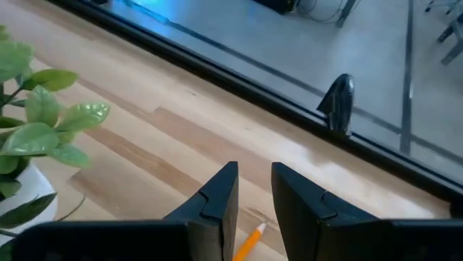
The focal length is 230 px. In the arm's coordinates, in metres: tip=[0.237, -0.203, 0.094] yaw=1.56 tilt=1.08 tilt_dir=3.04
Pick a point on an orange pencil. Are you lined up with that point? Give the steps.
Orange pencil: pixel (248, 245)
Where the gripper would land, going straight down: (226, 242)
Error right in the image ~ 0.018 m
Error up in the image ~ -0.002 m
Image right, in the arm's axes = (cos(yaw), sin(yaw)) = (cos(1.56), sin(1.56)) = (0.011, 1.000)
Image up, in the arm's axes = (-sin(yaw), cos(yaw)) = (-1.000, 0.011)
Move = error right * image right + error up * image up = 0.018 * (0.011, 1.000) + (-0.002) * (-1.000, 0.011) = (0.002, 0.018) m
Goal = tip + move = (0.237, -0.203) + (0.002, 0.018) = (0.239, -0.185) m
Distance to move = sqrt(0.002**2 + 0.018**2) = 0.018 m
Lined up (within 0.02 m)? 0.018 < 0.02, so yes
